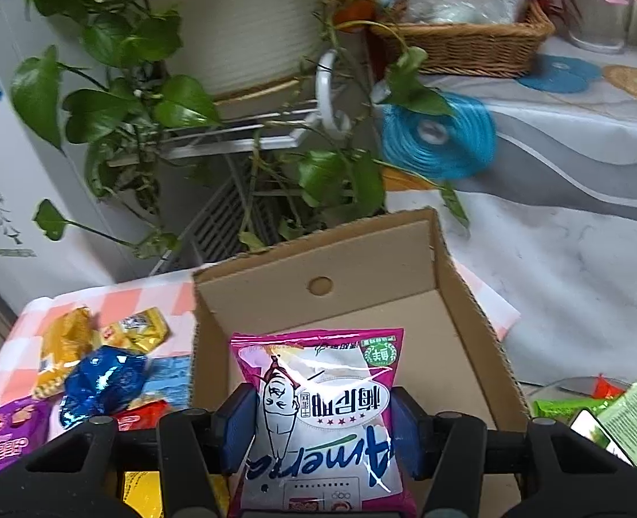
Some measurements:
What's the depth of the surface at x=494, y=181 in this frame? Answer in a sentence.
From the lens, the surface at x=494, y=181 is about 38.2 centimeters away.
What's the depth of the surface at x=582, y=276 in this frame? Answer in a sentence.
From the lens, the surface at x=582, y=276 is about 40.6 centimeters away.
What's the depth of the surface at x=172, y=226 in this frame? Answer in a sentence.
From the lens, the surface at x=172, y=226 is about 60.2 centimeters away.
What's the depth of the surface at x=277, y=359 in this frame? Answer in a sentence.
From the lens, the surface at x=277, y=359 is about 14.6 centimeters away.
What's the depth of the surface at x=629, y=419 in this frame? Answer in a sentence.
From the lens, the surface at x=629, y=419 is about 34.2 centimeters away.
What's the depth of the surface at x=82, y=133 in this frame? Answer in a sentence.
From the lens, the surface at x=82, y=133 is about 31.4 centimeters away.
